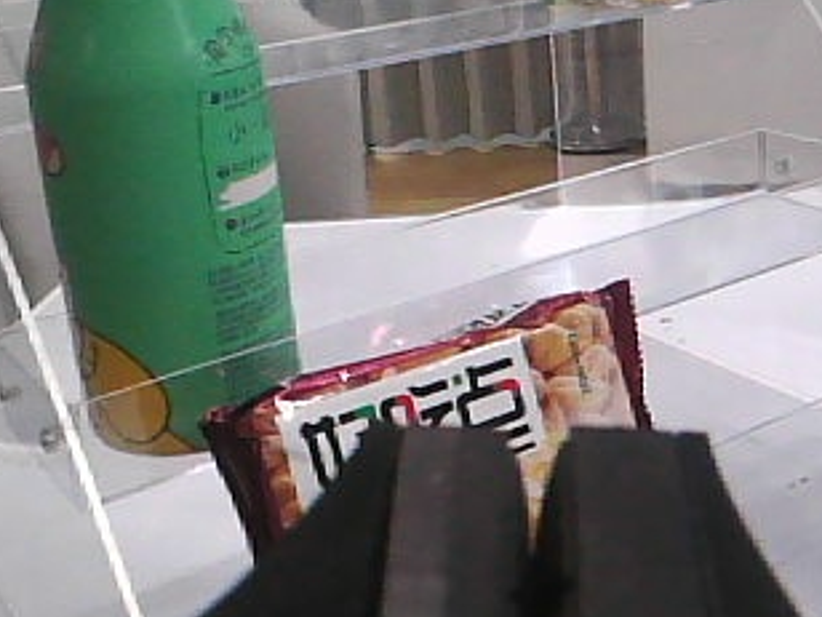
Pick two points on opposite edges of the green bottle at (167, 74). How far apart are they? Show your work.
Real span ≈ 6.4 cm
Endpoints: (26, 99), (261, 59)
Apparent span = sqrt((261 - 26)^2 + (99 - 59)^2) = 238 px
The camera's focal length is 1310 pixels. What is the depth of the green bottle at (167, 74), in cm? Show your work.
Depth = focal length * real span / apparent span = 1310 * 6.4 / 238 = 35.2 cm
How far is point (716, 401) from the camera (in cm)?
62.8
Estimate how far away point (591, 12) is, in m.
0.540
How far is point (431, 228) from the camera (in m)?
0.762
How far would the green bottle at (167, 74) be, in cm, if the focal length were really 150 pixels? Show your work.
Depth = focal length * real span / apparent span = 150 * 6.4 / 238 = 4.0 cm
